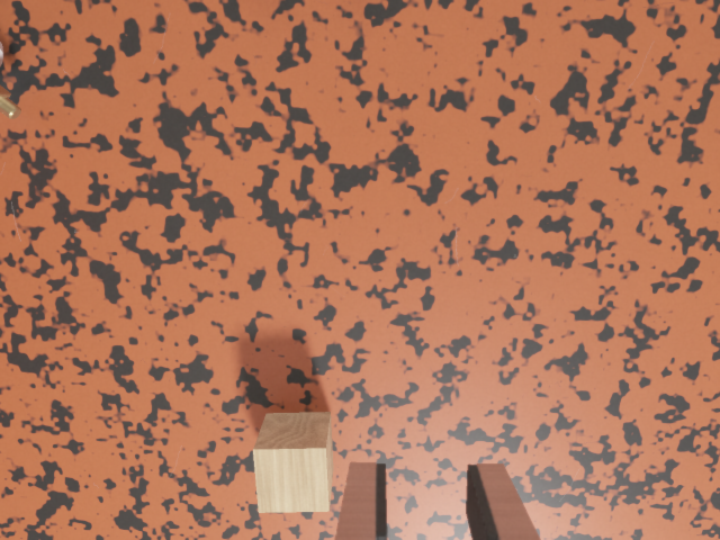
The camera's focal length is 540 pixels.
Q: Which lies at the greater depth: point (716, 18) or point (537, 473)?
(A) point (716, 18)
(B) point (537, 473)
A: (B)
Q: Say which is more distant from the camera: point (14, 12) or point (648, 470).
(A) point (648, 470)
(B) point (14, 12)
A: (A)
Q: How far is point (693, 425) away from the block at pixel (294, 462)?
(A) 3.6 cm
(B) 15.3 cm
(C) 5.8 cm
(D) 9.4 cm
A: (B)
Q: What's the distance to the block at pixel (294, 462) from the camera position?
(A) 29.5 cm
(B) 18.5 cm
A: (B)
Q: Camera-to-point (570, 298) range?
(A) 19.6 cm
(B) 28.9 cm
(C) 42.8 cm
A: (A)
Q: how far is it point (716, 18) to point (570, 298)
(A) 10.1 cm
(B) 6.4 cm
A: (A)
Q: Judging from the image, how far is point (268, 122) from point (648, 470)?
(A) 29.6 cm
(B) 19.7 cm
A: (B)
